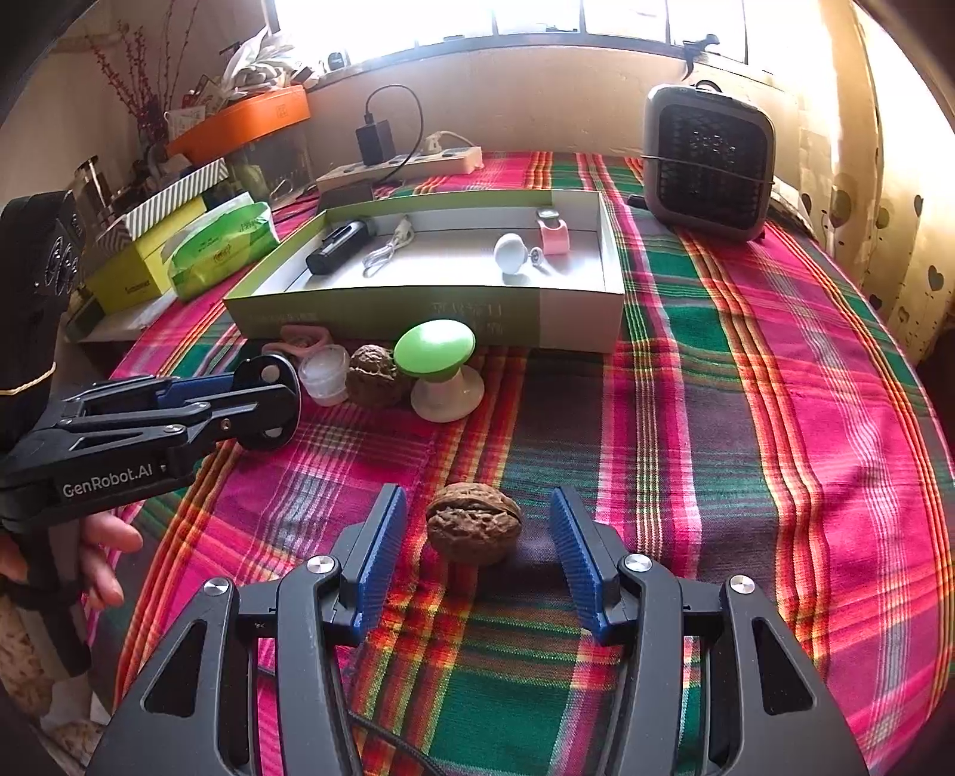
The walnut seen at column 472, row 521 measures 1.1 in across.
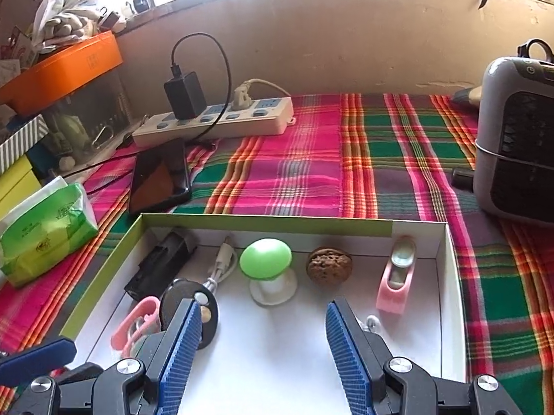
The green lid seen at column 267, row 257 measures 1.3 in across.
